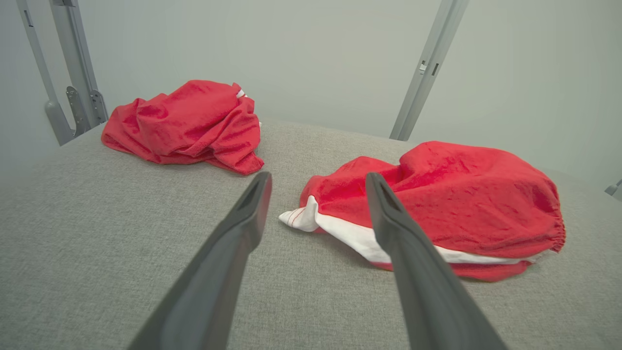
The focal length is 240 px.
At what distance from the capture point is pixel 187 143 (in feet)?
0.857

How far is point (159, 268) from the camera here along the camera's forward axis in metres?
0.184

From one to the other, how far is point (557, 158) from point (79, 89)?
65.53 inches

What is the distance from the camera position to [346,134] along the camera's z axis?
45.9 cm

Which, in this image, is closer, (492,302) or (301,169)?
(492,302)

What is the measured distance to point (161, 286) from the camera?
17.5cm

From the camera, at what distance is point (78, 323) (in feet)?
0.486

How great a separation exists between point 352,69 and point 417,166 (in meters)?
0.527

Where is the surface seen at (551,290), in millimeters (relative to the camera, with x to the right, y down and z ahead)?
(244, 125, 227)

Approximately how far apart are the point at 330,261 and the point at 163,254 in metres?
0.142

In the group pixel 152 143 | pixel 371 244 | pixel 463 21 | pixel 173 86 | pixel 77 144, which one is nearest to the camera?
pixel 371 244

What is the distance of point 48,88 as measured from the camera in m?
0.573

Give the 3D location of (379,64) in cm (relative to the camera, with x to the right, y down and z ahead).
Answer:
(19.9, -29.7, 68.6)

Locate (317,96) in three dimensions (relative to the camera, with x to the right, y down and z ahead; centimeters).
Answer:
(2.0, -21.8, 73.4)

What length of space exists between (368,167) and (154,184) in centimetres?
24.1

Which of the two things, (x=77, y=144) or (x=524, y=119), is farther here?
(x=524, y=119)

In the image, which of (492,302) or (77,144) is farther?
(77,144)

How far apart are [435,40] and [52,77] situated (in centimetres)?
105.1

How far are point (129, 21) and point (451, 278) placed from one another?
873 mm

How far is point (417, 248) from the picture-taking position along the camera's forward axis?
0.226 ft

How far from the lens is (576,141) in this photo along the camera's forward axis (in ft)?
2.713

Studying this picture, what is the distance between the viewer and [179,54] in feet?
2.186

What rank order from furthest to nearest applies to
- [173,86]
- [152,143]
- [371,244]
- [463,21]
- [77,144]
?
[173,86] > [463,21] > [77,144] > [152,143] > [371,244]
